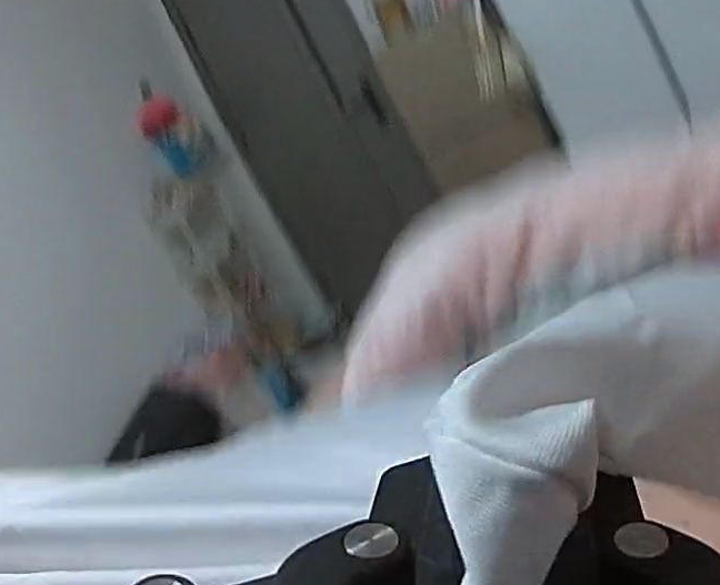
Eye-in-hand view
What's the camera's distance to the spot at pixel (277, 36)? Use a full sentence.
The range from the camera to the spot at pixel (277, 36) is 9.1 feet.
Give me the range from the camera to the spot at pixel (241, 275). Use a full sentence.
The spot at pixel (241, 275) lies at roughly 9.1 feet from the camera.
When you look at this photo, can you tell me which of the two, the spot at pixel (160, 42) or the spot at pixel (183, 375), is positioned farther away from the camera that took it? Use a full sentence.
Of the spot at pixel (160, 42) and the spot at pixel (183, 375), the one farther from the camera is the spot at pixel (160, 42).
